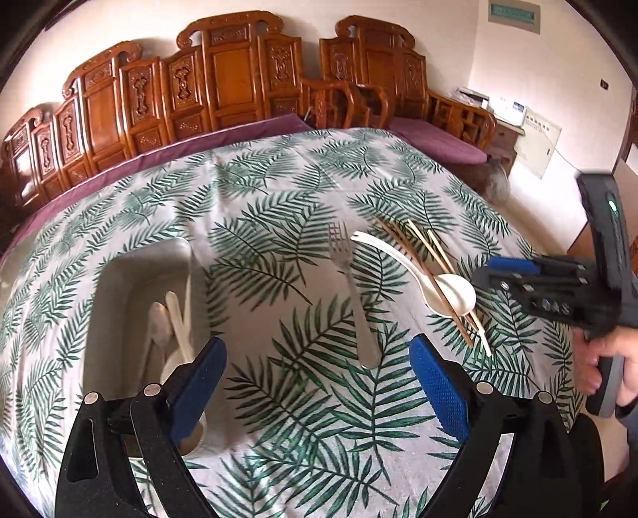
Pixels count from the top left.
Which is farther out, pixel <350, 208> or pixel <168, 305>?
pixel <350, 208>
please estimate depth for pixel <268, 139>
about 53.9 centimetres
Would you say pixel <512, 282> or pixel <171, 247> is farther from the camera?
pixel <171, 247>
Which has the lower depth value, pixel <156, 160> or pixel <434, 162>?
pixel <434, 162>
